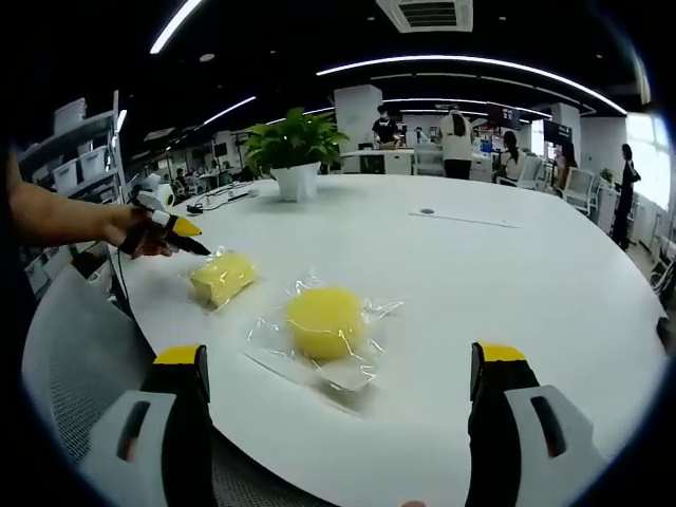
1. The round block at column 322, row 320 is how far from the potted plant at column 296, row 180?
approx. 0.614 m
2. Which object has the greater depth, the round block at column 322, row 320 or the potted plant at column 296, row 180?
the potted plant
3. Is the rectangular block at column 222, row 277 in excess of 0.15 m from the lens? Return a boolean.
true
4. depth of the white table at column 507, row 275
approx. 0.280 m
5. Report the depth value at the flat sheet at column 465, row 219.
approx. 0.493 m
6. distance the rectangular block at column 222, row 277 and the flat sheet at column 465, row 219
approx. 0.539 m
7. I want the one farther from the camera, point column 236, row 311 or point column 527, row 248.
point column 527, row 248
